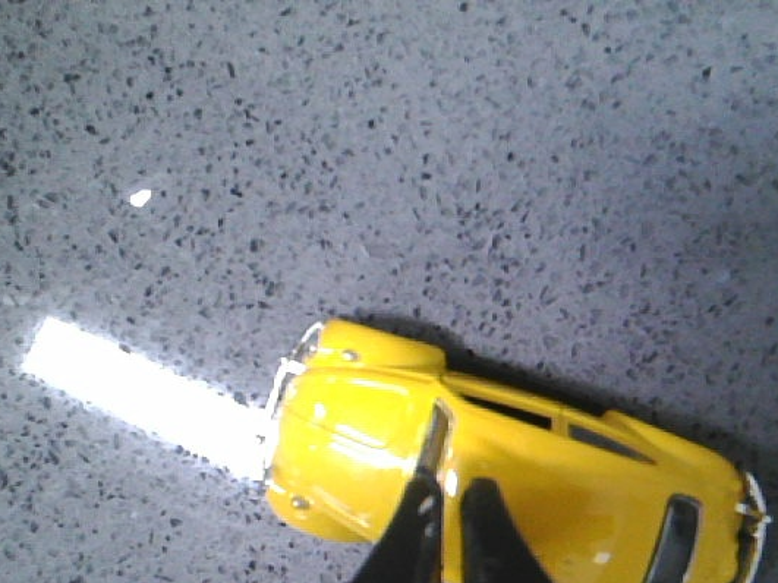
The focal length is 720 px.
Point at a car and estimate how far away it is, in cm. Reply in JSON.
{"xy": [643, 526], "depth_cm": 14.0}
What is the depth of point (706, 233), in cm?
17.4
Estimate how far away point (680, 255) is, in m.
0.174
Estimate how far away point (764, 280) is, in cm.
17.3
